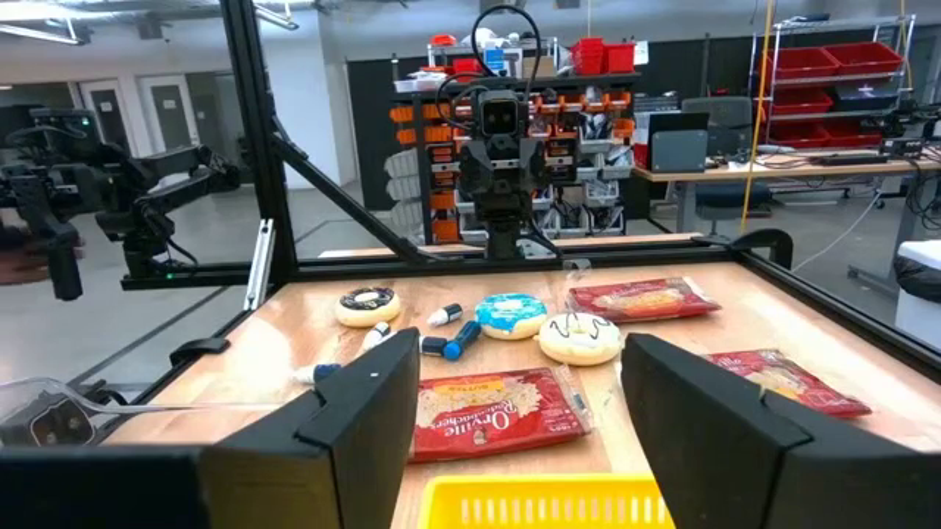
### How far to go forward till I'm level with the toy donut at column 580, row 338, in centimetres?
33.2 centimetres

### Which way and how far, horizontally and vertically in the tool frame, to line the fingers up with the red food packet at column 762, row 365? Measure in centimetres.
24.9 centimetres right; 17.6 centimetres down

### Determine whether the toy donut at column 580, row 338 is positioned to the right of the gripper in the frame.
yes

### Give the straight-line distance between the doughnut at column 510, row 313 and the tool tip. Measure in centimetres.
43.5 centimetres

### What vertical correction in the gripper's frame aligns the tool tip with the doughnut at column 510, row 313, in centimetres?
18.4 centimetres down

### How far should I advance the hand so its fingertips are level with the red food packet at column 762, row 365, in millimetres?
272 millimetres

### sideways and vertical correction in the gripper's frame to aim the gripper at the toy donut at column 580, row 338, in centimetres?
9.7 centimetres right; 18.2 centimetres down

